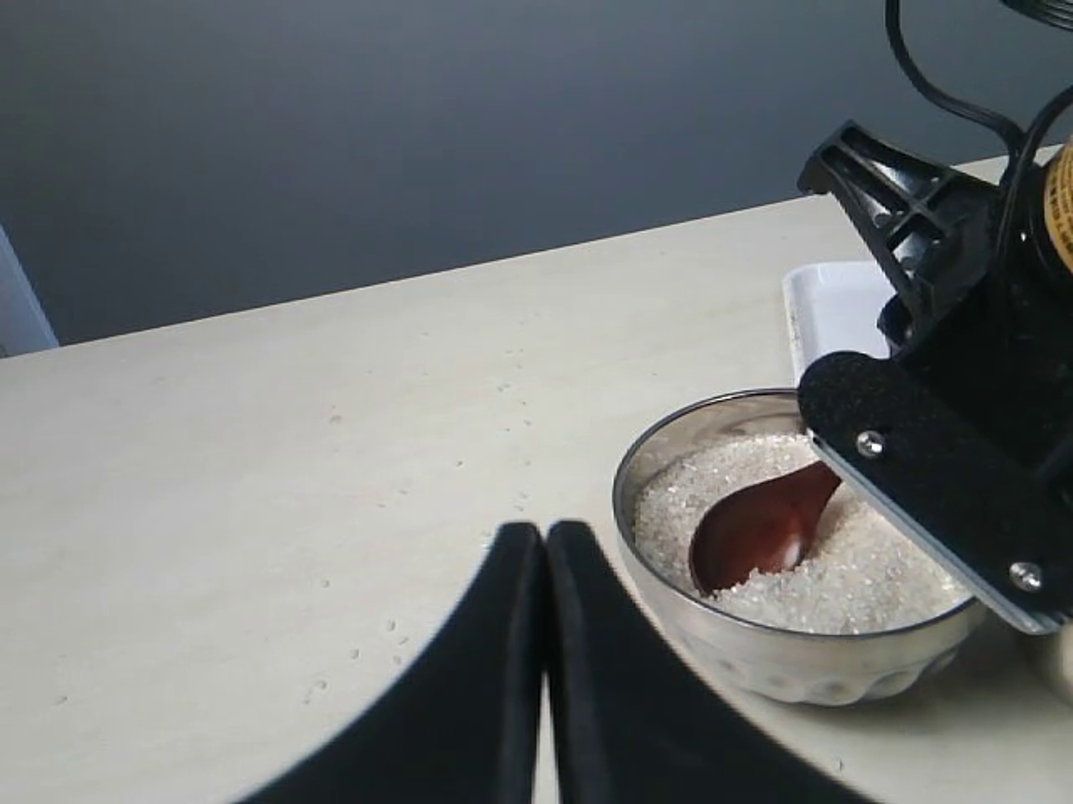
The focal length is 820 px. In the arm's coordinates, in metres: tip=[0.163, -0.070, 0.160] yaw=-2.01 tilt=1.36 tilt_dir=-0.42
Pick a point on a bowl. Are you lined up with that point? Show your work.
Bowl: at (763, 662)
Going straight down, the gripper lands: below the picture
Offset right in the picture ≈ 0.064 m
Offset up in the picture ≈ 0.099 m
Picture right, in the arm's axes = (cos(yaw), sin(yaw)) = (cos(-2.01), sin(-2.01)) = (-0.425, -0.905)
Picture up, in the arm's axes = (-sin(yaw), cos(yaw)) = (0.905, -0.425)
Move = offset right * picture right + offset up * picture up = 0.064 * (-0.425, -0.905) + 0.099 * (0.905, -0.425) = (0.062, -0.100) m
Goal = tip + move = (0.163, -0.070) + (0.062, -0.100) = (0.225, -0.170) m
Distance to move = sqrt(0.062^2 + (-0.100)^2) = 0.118 m
Lined up (within 0.02 m)? 0.118 >= 0.02, so no
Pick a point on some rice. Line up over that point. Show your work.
Rice: at (881, 561)
Going straight down, the gripper lands: below the picture
Offset right in the picture ≈ 0.126 m
Offset up in the picture ≈ 0.159 m
Picture right, in the arm's axes = (cos(yaw), sin(yaw)) = (cos(-2.01), sin(-2.01)) = (-0.425, -0.905)
Picture up, in the arm's axes = (-sin(yaw), cos(yaw)) = (0.905, -0.425)
Move = offset right * picture right + offset up * picture up = 0.126 * (-0.425, -0.905) + 0.159 * (0.905, -0.425) = (0.090, -0.182) m
Goal = tip + move = (0.163, -0.070) + (0.090, -0.182) = (0.253, -0.252) m
Distance to move = sqrt(0.090^2 + (-0.182)^2) = 0.203 m
Lined up to begin with (within 0.02 m)? 0.203 >= 0.02, so no
